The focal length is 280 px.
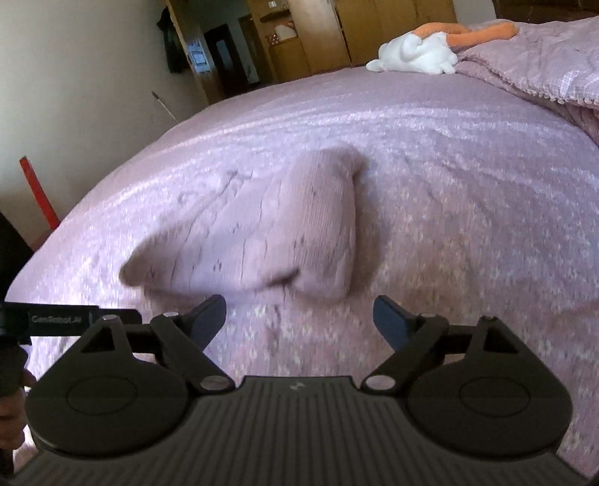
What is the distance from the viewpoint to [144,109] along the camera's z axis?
87.36 inches

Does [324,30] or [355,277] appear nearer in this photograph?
[355,277]

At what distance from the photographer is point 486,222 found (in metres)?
0.25

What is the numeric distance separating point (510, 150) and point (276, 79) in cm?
309.7

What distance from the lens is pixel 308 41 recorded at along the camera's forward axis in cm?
234.9

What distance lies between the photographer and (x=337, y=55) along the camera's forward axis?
7.842 ft

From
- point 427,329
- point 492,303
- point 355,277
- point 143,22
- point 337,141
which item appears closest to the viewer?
point 427,329

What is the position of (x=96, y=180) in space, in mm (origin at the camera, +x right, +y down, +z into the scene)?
(-1557, -402, 1735)

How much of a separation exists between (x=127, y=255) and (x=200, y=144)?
51.3 centimetres

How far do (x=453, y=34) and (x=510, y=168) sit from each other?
2.859 feet

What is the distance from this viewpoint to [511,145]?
0.35 meters

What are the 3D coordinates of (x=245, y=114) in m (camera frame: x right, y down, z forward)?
(-0.203, -0.447, 0.987)

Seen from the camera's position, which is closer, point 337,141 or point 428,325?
point 428,325

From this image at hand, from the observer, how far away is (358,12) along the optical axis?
6.758ft

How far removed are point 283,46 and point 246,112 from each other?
2140 millimetres

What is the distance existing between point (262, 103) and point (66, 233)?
2.919 ft

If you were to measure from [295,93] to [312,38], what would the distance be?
6.155ft

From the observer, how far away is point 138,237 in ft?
1.48

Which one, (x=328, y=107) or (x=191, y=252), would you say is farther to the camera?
(x=328, y=107)

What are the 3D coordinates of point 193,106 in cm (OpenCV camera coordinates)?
(-121.3, -146.1, 286.5)

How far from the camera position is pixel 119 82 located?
190.0 centimetres

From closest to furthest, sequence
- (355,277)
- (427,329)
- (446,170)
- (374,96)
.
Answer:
(427,329)
(355,277)
(446,170)
(374,96)

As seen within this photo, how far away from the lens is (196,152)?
0.75 meters
